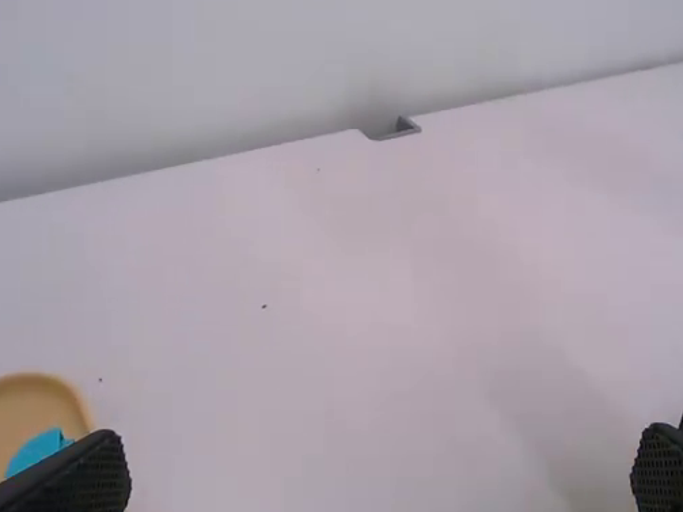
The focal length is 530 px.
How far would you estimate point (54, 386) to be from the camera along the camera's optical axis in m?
0.294

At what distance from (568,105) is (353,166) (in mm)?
344

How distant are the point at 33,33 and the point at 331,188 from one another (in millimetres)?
241

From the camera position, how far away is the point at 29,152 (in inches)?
16.58

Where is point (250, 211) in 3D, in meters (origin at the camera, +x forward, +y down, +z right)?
(0.435, -0.036, -0.073)

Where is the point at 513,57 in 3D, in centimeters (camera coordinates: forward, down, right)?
(65.3, -24.9, 21.7)

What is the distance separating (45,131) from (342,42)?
0.269m

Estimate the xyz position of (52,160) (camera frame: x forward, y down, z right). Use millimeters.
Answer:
(434, -75, -228)

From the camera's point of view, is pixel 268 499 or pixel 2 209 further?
pixel 2 209

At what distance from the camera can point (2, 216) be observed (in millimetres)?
401

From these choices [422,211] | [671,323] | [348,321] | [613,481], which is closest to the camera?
[613,481]

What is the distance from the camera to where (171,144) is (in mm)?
482

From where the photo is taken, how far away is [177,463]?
274 millimetres

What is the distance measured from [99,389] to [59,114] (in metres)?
0.228

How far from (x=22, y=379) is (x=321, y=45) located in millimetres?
371

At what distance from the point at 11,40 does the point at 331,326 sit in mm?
290

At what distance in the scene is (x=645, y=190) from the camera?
527mm

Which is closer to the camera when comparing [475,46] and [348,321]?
[348,321]

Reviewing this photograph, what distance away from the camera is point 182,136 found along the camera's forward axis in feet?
1.583

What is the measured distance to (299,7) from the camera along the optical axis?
1.538 ft

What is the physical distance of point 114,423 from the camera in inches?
11.32

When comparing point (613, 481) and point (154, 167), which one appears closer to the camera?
point (613, 481)

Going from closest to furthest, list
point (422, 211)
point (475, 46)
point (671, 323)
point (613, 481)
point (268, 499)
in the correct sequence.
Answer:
point (268, 499)
point (613, 481)
point (671, 323)
point (422, 211)
point (475, 46)
